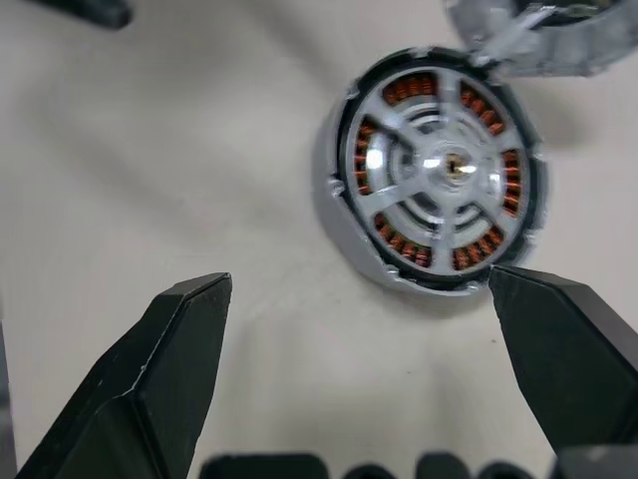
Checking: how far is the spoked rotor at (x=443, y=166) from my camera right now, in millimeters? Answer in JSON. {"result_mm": 151}
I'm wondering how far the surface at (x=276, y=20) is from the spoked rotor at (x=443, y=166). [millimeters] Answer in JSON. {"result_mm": 95}
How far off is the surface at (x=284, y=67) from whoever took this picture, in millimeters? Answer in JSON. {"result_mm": 167}
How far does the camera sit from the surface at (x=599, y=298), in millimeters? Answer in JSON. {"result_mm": 74}
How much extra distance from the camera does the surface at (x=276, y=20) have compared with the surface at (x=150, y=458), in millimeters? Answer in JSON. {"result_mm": 106}
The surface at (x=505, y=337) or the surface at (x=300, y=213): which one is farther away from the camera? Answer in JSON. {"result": "surface at (x=300, y=213)"}
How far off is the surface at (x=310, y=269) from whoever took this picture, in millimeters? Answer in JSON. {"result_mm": 156}
